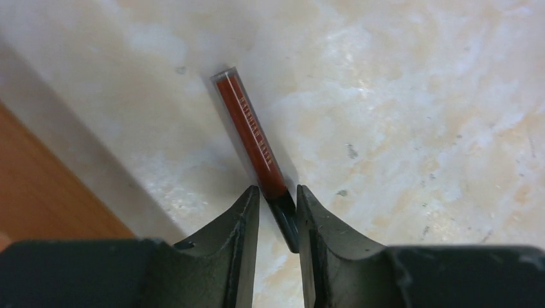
Where along the depth axis is the surface at [348, 220], counting from the camera? [cm] Digits only.
16.9
Where along the depth axis is the surface at [382, 169], counting from the camera? [cm] Digits only.
16.2
Where along the depth axis is the surface at [356, 108], counting from the camera? [cm] Digits only.
14.8
Where along the depth axis is the surface at [18, 136], counting from the camera? [cm] Digits only.
11.7
